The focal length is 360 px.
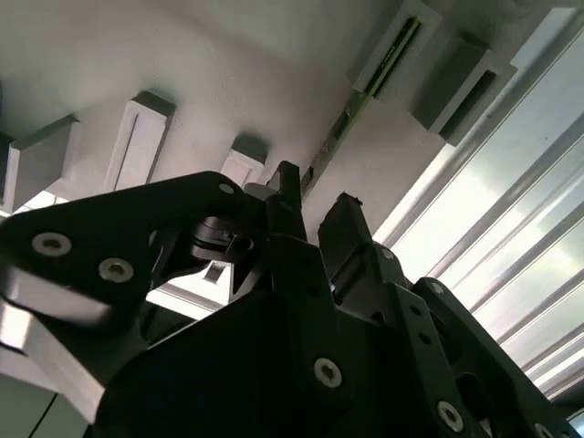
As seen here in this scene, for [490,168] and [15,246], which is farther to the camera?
[490,168]

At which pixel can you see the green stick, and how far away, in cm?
[349, 113], 15.7 cm

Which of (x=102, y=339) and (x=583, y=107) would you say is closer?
(x=102, y=339)

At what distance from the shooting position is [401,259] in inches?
8.61

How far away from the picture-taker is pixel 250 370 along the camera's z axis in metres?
0.068

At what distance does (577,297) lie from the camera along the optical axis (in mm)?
232

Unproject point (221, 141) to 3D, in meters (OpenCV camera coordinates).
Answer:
(-0.033, -0.036, 0.173)

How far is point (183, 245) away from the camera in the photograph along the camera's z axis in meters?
0.102

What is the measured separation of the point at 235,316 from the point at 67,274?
1.30 inches

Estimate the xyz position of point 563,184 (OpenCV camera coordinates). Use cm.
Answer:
(14.5, -1.7, 19.0)

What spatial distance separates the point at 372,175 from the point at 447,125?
44mm

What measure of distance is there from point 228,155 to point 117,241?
0.314ft

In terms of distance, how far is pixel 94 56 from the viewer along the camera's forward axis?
154 mm

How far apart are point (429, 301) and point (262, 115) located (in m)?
0.106

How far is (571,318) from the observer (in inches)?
9.51

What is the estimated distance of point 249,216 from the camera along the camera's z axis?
11.1cm

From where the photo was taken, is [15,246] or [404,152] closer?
[15,246]

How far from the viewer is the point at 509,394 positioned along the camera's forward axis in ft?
0.281
